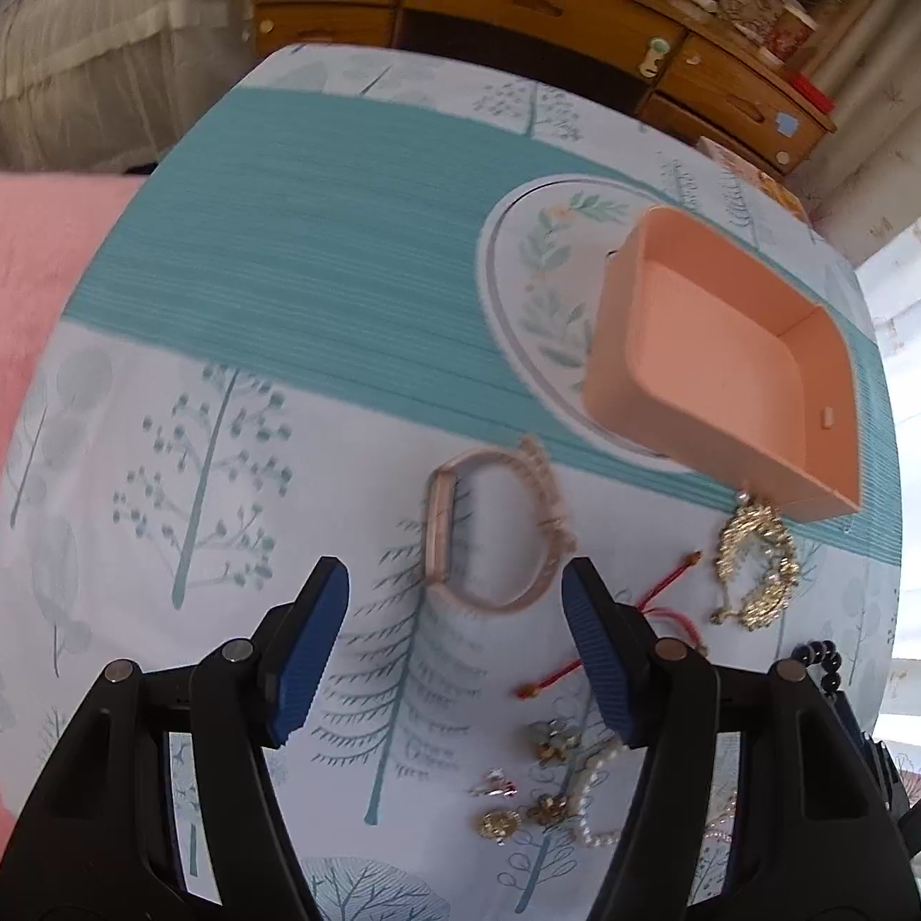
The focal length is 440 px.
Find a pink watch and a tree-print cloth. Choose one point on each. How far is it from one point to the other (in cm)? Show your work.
Pink watch: at (528, 462), depth ≈ 18.3 cm
Tree-print cloth: at (351, 285), depth ≈ 19.1 cm
Gap across the image ≈ 11.4 cm
Depth gap = 19.1 − 18.3 = 0.8 cm
Straight-line distance = √(gap across the image² + depth gap²) = √(11.4² + 0.8²) = 11.4 cm
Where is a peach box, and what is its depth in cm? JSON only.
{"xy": [717, 365], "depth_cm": 21.7}
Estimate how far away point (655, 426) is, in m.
0.173
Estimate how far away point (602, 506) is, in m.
0.184
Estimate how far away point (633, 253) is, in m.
0.178
